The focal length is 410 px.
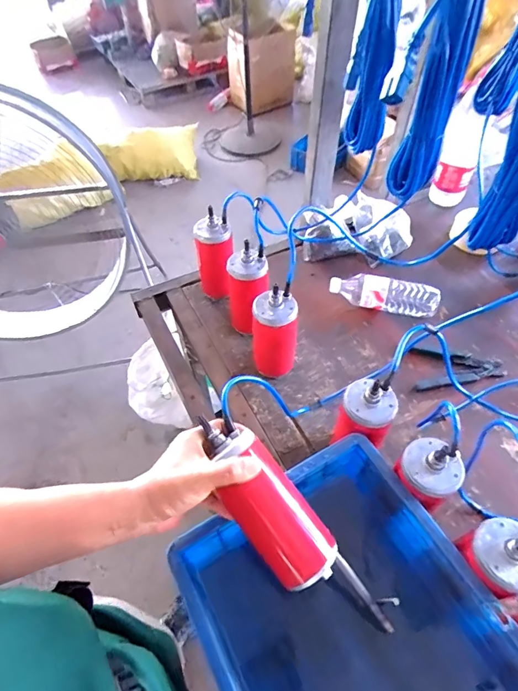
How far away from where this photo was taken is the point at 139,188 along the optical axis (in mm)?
2381

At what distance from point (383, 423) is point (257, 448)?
0.665ft

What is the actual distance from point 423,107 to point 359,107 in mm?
139

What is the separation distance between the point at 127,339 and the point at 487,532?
166.1 centimetres

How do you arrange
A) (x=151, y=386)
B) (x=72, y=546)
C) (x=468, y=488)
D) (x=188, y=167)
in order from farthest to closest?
(x=188, y=167) → (x=151, y=386) → (x=468, y=488) → (x=72, y=546)

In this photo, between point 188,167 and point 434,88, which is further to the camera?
point 188,167

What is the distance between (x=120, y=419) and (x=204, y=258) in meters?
1.004

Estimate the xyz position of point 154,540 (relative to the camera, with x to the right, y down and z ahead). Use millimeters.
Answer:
(-341, 638, 1337)

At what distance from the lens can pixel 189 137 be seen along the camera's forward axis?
2.447m

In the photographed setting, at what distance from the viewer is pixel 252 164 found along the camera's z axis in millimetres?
2687

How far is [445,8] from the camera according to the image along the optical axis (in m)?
0.445

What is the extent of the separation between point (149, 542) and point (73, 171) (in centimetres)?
128.2

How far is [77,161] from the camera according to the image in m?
1.347

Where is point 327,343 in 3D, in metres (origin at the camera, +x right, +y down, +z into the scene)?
(0.142, -0.005, 0.841)

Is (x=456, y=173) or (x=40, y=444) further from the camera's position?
(x=40, y=444)

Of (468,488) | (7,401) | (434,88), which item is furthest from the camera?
(7,401)

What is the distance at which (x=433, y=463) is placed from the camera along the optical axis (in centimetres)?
50.1

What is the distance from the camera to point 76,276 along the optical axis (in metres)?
1.670

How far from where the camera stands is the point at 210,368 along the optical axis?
33.84 inches

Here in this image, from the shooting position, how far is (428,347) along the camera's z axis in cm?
80.5

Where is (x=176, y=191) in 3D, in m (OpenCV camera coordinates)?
(-0.507, -0.951, 2.524)

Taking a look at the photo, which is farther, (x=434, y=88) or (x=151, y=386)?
(x=151, y=386)

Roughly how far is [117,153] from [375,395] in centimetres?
218.2
